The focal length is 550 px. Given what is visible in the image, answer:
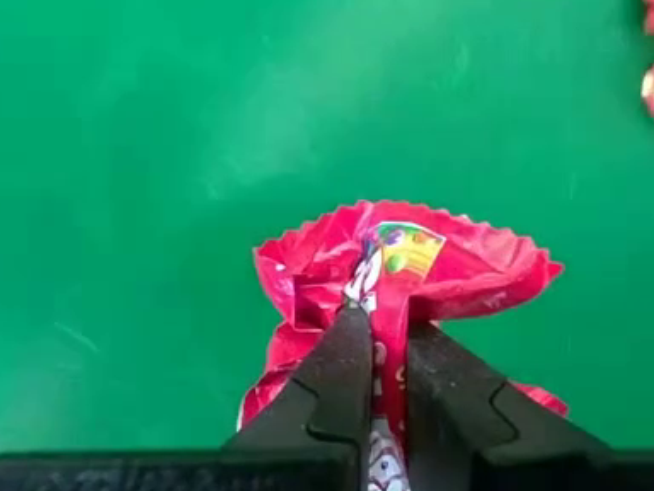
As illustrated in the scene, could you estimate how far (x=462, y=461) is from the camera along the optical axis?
62 millimetres

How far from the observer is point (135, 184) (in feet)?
0.543

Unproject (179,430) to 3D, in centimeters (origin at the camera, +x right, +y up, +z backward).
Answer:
(-4.8, -6.0, -18.0)

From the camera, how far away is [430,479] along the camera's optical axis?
0.075 meters

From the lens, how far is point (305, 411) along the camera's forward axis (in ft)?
0.216

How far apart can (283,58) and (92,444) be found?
135 millimetres

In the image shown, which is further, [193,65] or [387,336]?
[193,65]

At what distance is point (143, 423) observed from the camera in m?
0.176

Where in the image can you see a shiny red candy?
(399,277)

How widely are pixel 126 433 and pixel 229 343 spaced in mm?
42

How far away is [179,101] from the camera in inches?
6.53

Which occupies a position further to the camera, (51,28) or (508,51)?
(508,51)

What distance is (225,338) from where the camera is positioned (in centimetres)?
18.0

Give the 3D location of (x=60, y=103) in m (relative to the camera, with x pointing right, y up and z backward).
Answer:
(-0.076, 0.041, -0.157)

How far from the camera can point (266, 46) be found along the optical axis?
17.1 cm

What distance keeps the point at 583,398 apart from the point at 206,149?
180 mm

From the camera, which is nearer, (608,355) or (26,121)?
(26,121)

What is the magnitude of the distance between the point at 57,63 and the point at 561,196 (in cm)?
17.8
